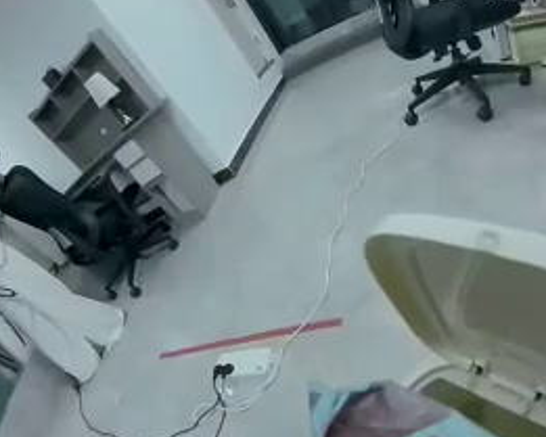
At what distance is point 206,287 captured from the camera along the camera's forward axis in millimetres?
1489

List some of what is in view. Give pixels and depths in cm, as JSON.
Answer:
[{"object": "cream plastic trash bin", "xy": [536, 318], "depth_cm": 12.0}]

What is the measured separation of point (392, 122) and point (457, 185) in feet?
2.466

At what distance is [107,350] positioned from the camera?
1672 mm

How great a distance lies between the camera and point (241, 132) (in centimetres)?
270.1

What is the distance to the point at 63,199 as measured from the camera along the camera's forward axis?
1.710 metres

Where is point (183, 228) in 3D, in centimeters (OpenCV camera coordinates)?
(-62.8, 6.1, 223.5)

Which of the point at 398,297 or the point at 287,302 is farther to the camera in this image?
the point at 287,302

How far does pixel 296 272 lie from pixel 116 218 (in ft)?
4.353

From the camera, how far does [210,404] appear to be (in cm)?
94.5

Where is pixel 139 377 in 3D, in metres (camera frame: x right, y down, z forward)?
(-0.643, 0.697, 1.300)

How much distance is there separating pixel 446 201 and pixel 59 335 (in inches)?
78.28

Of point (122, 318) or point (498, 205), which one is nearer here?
point (498, 205)

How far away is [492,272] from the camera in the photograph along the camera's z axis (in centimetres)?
11.8

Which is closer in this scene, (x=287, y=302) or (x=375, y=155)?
(x=287, y=302)

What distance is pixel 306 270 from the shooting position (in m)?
1.160

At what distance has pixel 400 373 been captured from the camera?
66.3 centimetres

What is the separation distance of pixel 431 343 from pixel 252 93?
3.176 m
